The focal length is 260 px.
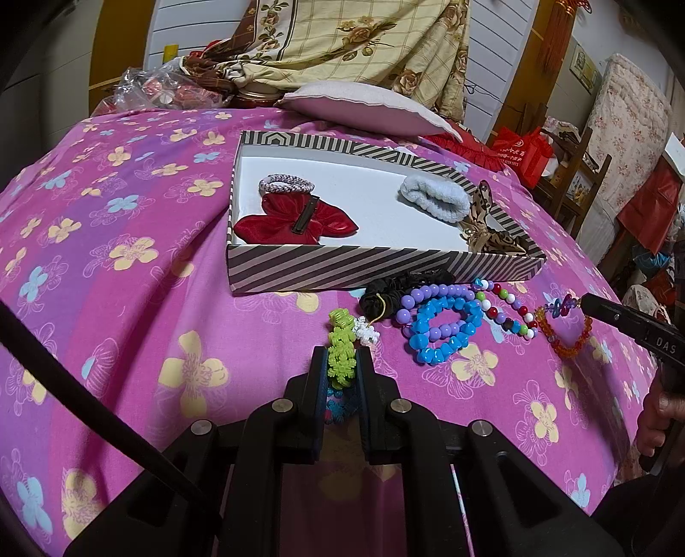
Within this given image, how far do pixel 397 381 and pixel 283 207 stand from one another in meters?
0.15

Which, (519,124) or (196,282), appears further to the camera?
(519,124)

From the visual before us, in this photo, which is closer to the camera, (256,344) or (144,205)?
(256,344)

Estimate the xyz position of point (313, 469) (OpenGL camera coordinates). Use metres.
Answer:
(-0.013, -0.080, -0.095)

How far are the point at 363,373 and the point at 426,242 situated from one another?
0.590 feet

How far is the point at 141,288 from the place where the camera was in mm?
109

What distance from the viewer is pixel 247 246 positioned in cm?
12.4

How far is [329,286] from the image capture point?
0.548ft

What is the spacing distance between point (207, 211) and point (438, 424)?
22.3 cm

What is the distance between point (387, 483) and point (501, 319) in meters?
0.16

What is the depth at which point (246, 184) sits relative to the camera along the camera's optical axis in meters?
0.23

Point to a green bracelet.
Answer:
(341,356)

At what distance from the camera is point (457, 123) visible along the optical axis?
0.97 m

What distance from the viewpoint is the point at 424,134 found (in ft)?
1.78

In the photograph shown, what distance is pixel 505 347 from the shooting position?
0.18 meters

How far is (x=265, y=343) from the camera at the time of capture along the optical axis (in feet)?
0.44

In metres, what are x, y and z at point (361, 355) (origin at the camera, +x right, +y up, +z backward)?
(0.008, -0.030, -0.112)

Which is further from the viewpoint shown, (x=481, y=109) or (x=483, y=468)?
(x=481, y=109)
